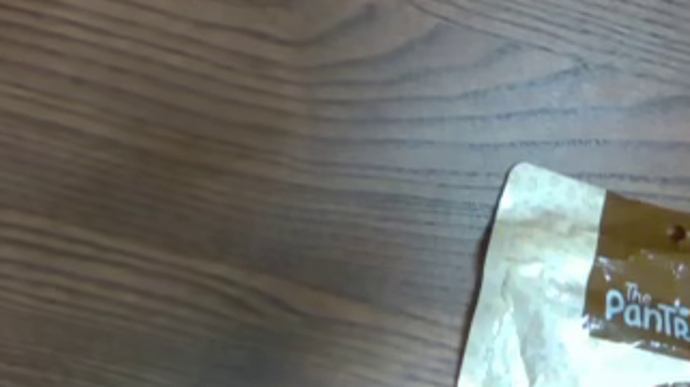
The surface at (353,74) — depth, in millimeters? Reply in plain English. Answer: Along the camera's viewing axis, the surface at (353,74) is 297 mm out.
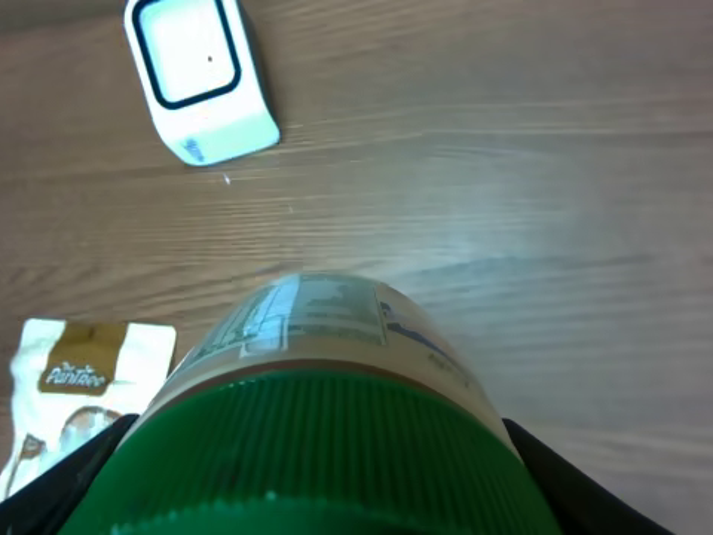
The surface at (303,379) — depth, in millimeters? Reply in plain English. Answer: Along the camera's viewing axis, the surface at (303,379) is 70 mm out.
